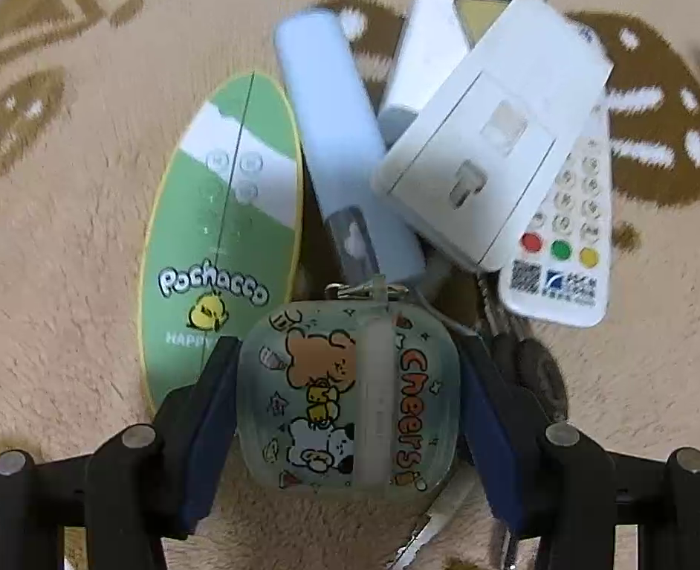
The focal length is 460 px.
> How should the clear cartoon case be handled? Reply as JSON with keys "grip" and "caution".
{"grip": "hold it gently by its two opposite sides", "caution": "avoid squeezing hard, and watch that the metal clip doesn't snag"}
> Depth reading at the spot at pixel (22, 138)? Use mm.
178 millimeters, roughly.
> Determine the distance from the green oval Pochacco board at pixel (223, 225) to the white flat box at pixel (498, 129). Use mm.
About 100 millimeters.
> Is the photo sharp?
It is somewhat soft and grainy, though the larger printed words are still readable.
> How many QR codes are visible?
Just one
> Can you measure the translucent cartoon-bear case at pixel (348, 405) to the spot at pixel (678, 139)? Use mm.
I'd say 200 millimeters.
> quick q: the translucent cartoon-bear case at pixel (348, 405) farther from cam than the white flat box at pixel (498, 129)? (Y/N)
N
